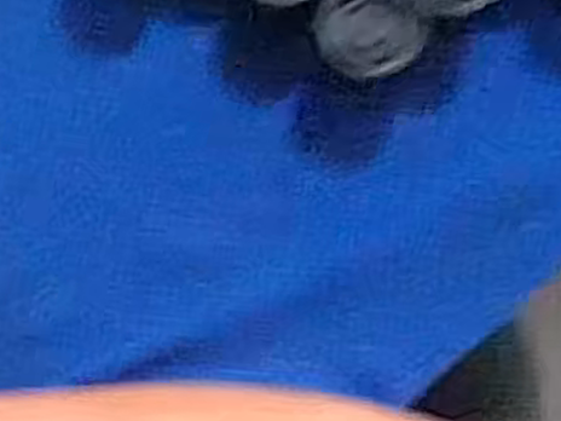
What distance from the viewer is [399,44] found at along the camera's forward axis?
322mm

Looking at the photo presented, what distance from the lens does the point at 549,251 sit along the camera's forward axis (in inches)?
13.87

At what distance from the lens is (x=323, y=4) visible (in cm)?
32.1

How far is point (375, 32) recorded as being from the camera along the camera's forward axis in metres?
0.32
